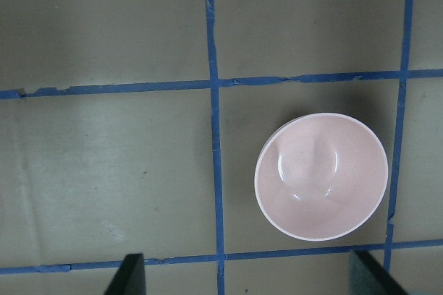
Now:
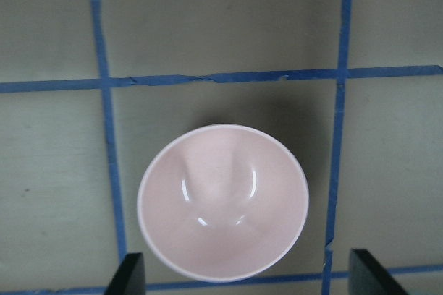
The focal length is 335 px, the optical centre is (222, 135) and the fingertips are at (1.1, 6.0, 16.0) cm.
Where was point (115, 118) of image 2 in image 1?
[220, 113]
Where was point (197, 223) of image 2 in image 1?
[289, 197]
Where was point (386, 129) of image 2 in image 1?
[439, 120]
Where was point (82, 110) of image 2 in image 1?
[195, 106]
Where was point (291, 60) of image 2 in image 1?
[363, 63]
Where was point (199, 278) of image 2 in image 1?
[297, 237]
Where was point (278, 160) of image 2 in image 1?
[359, 142]
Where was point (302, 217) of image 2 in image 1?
[382, 189]
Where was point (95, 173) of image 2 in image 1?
[202, 159]
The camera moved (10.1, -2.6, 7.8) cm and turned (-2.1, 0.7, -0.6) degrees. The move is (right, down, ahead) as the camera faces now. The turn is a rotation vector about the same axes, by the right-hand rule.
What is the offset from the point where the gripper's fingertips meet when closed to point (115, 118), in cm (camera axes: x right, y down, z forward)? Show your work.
Same point in image 1: (220, 113)
Lens distortion: small
With the camera's turn undone = (220, 113) rotated by (2.1, -0.7, 0.6) degrees = (216, 101)
Parallax in x = 216 − 115 = 101 px
Pixels from centre = 216 − 222 = -6 px
Depth = (focal length × move right − pixels from centre × move ahead) ÷ parallax = (335 × 10.1 − (-6) × 7.8) ÷ 101 = (3383.5 − (-46.8)) ÷ 101 = 3430.3 ÷ 101 = 34.0 cm
Right of the camera = (x − centre x) × depth ÷ focal length = (115 − 222) × 34.0 ÷ 335 = -10.9 cm
Down from the camera = (y − centre y) × depth ÷ focal length = (118 − 135) × 34.0 ÷ 335 = -1.7 cm
Offset = (right, down, depth) − fingertips = (-10.9, -1.7, 34.0) − (1.1, 6.0, 16.0) = (-12.0, -7.7, 18.0) cm
Between the fingers? no
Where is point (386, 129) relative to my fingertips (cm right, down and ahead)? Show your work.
Same point in image 1: (439, 120)
Lens distortion: small
With the camera's turn undone = (439, 120) rotated by (2.1, -0.7, 0.6) degrees = (434, 110)
Parallax in x = 434 − 386 = 48 px
Pixels from centre = 434 − 222 = 212 px
Depth = (focal length × move right − pixels from centre × move ahead) ÷ parallax = (335 × 10.1 − 212 × 7.8) ÷ 48 = (3383.5 − 1653.6) ÷ 48 = 1729.9 ÷ 48 = 36.0 cm
Right of the camera = (x − centre x) × depth ÷ focal length = (386 − 222) × 36.0 ÷ 335 = 17.6 cm
Down from the camera = (y − centre y) × depth ÷ focal length = (129 − 135) × 36.0 ÷ 335 = -0.6 cm
Offset = (right, down, depth) − fingertips = (17.6, -0.6, 36.0) − (1.1, 6.0, 16.0) = (16.5, -6.6, 20.0) cm
Between the fingers? no
